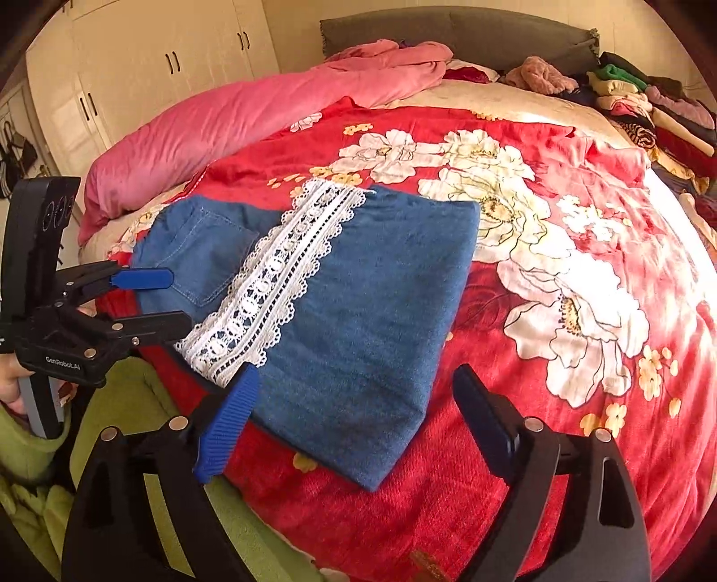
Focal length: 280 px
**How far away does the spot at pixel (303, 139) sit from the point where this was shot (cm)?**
41.9

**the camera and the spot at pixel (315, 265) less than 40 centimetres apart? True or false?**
True

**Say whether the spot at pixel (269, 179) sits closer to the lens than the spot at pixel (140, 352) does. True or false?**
False

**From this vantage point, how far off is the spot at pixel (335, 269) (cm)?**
20.0

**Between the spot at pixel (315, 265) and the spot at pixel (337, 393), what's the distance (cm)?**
9.6

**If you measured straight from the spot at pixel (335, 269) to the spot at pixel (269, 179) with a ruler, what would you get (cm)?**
27.0

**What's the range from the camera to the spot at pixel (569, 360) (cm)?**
13.9

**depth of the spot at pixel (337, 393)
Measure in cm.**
15.3

